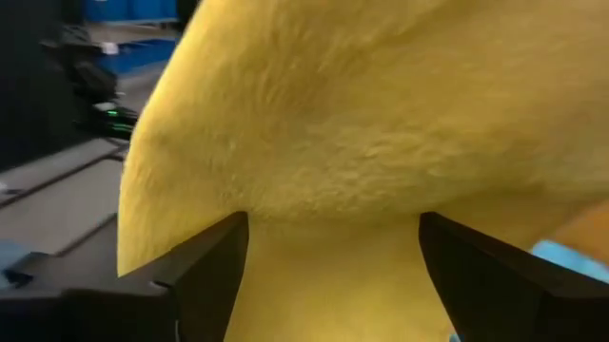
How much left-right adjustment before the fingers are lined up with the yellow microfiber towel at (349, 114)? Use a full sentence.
The off-center distance of the yellow microfiber towel from the gripper centerline is 0.3 cm to the right.
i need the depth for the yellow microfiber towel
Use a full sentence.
Along the camera's viewing axis, the yellow microfiber towel is 9.7 cm out.
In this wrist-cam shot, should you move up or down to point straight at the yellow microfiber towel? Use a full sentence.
In the camera picture, the jaws need to travel toward the yellow microfiber towel by going up.
